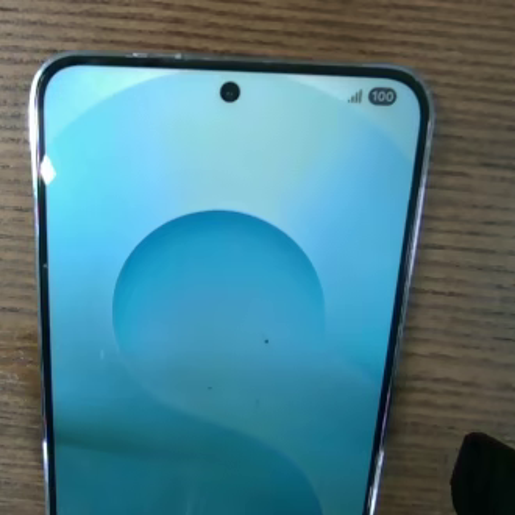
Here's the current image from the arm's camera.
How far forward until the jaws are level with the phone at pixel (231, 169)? 1.1 inches
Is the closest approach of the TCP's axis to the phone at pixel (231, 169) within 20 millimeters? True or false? false
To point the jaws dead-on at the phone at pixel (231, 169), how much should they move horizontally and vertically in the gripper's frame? 0.2 inches right, 1.9 inches up
